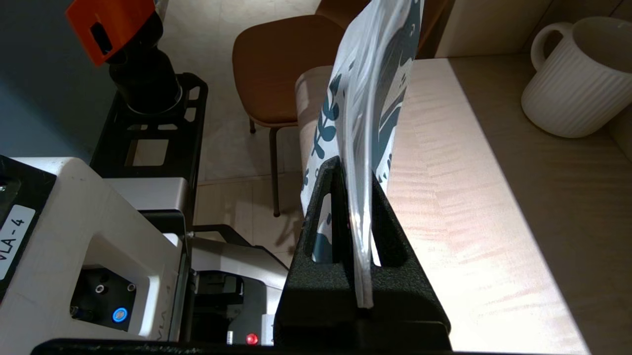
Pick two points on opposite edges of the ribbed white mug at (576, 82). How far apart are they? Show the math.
Real size ≈ 12.4 cm
Edges: (576, 21), (576, 137)
Apparent size = 137 − 21 = 116 px
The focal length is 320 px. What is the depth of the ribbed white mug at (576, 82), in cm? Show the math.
Depth = focal length × real size ÷ apparent size = 320 × 12.4 ÷ 116 = 34.2 cm
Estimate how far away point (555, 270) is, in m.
0.289
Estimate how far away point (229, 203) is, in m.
1.226
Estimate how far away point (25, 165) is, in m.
0.189
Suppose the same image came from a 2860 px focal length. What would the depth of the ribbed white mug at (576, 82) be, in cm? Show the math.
Depth = focal length × real size ÷ apparent size = 2860 × 12.4 ÷ 116 = 305.7 cm
